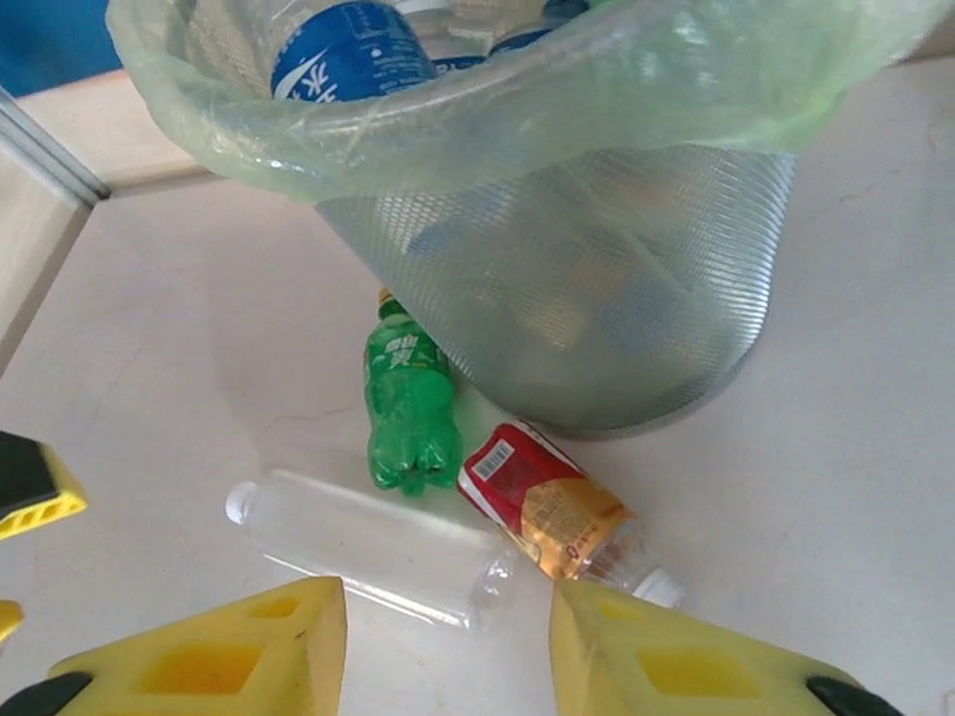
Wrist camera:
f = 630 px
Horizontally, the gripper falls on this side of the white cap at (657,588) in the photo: left
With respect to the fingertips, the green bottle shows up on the left side of the frame.
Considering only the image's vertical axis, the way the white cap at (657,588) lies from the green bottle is down.
